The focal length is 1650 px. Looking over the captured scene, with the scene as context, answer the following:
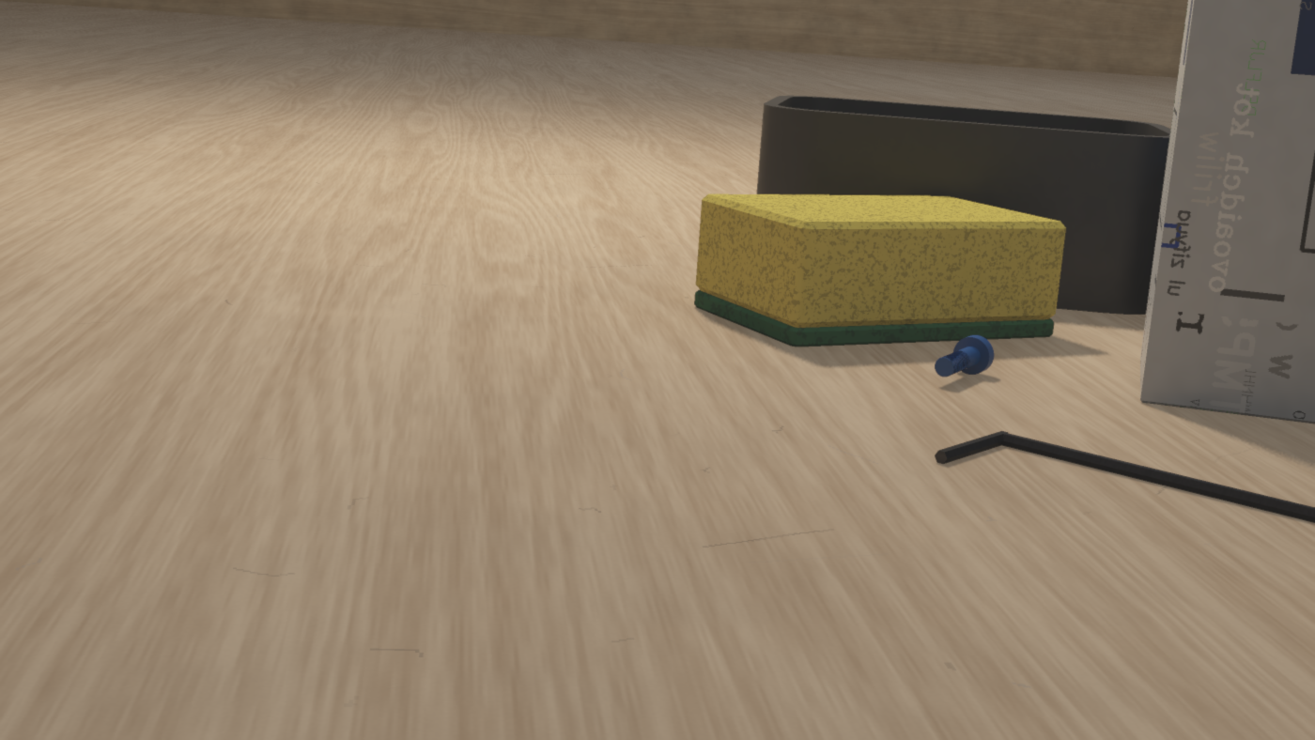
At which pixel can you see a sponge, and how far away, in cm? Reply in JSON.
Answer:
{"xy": [876, 269], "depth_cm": 52.2}

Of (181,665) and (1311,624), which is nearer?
(181,665)

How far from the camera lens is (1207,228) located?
1.499ft

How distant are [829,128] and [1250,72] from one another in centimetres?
19.8

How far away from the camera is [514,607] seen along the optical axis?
0.927 feet

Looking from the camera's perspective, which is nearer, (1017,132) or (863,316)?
(863,316)

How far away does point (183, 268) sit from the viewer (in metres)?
0.580

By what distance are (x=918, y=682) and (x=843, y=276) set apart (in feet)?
0.876

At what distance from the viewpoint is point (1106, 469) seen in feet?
1.296

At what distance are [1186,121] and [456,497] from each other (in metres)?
0.238

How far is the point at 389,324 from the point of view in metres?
0.509

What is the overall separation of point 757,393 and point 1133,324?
208 mm

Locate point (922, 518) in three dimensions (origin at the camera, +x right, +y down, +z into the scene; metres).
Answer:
(0.056, 0.031, 0.348)

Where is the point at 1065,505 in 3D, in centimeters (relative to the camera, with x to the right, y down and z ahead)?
(9.0, 3.0, 36.5)

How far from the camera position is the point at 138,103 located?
125.4 centimetres

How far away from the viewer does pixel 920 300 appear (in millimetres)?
532

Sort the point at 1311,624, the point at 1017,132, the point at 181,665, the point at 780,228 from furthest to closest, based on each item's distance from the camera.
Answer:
the point at 1017,132
the point at 780,228
the point at 1311,624
the point at 181,665

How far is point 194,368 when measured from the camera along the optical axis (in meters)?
0.435
